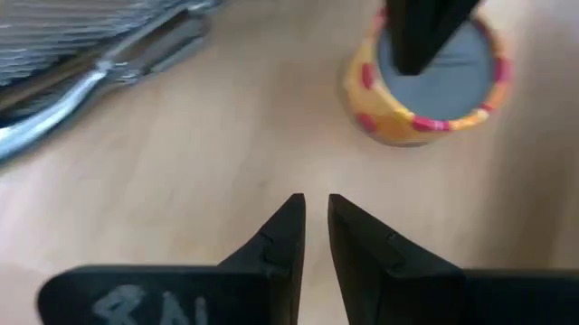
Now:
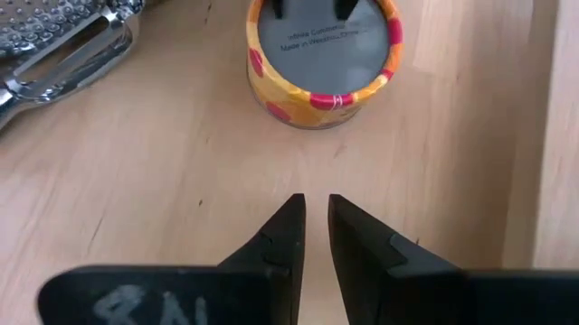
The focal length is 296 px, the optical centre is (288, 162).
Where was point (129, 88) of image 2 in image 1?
[202, 75]
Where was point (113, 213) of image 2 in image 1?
[181, 191]
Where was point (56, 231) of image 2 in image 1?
[129, 203]
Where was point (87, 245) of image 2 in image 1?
[156, 218]
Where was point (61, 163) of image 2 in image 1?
[137, 141]
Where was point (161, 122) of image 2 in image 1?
[230, 110]
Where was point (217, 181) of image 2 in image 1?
[278, 169]
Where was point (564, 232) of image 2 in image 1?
out of view
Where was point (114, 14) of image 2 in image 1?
[198, 6]
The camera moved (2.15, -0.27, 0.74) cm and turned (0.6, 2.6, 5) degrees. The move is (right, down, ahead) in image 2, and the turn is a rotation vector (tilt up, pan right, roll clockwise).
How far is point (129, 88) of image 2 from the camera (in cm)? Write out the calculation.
In image 1: (202, 75)
Lens distortion: small
Without the rotation = (202, 75) rotated by (-0.6, -2.6, -5) degrees = (180, 86)
Disparity in x = 180 − 129 = 51 px
Pixels from centre = 180 − 288 = -108 px
Depth = (focal length × move right − pixels from centre × move ahead) ÷ disparity = (296 × 2.15 − (-108) × 0.74) ÷ 51 = (636.4 − (-79.92)) ÷ 51 = 716.32 ÷ 51 = 14.0 cm
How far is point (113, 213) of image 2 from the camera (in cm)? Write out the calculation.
In image 1: (181, 191)
Lens distortion: small
Without the rotation = (181, 191) rotated by (-0.6, -2.6, -5) degrees = (169, 205)
Disparity in x = 169 − 113 = 56 px
Pixels from centre = 169 − 288 = -119 px
Depth = (focal length × move right − pixels from centre × move ahead) ÷ disparity = (296 × 2.15 − (-119) × 0.74) ÷ 56 = (636.4 − (-88.06)) ÷ 56 = 724.46 ÷ 56 = 12.9 cm
